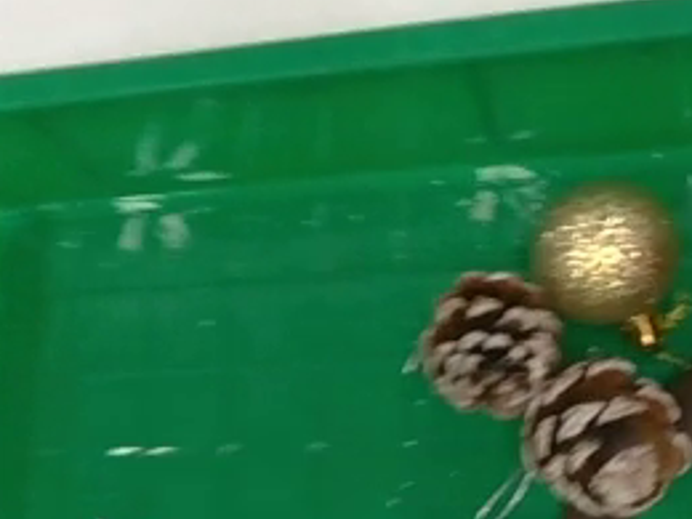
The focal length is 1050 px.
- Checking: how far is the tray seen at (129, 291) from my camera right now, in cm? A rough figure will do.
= 33
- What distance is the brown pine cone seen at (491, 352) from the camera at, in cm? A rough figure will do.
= 26
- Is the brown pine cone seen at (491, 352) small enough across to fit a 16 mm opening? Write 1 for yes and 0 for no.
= 0
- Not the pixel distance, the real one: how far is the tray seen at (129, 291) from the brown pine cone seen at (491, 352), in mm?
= 126
